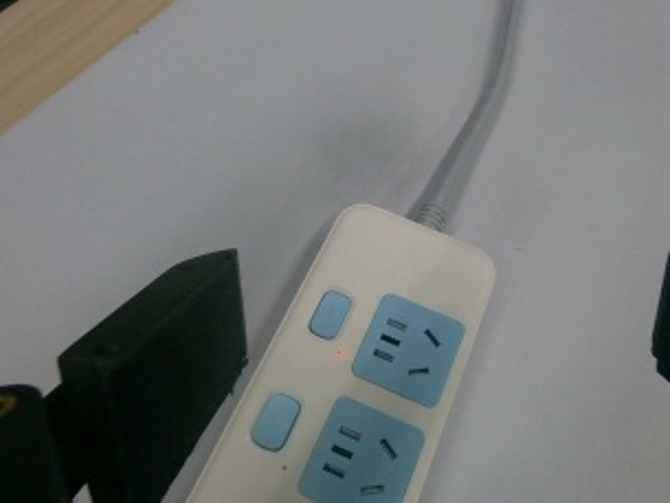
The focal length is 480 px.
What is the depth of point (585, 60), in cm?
28.3
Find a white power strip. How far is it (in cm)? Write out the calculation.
Position in the image: (330, 438)
Edges: (271, 343), (442, 428)
Span in the image = √((442 − 271)² + (428 − 343)²) = 191 px
Actual span ≈ 6.9 cm
Distance from the camera = focal length × actual span ÷ span in the image = 480 × 6.9 ÷ 191 = 17.3 cm
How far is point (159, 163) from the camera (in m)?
0.235
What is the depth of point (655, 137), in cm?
26.5
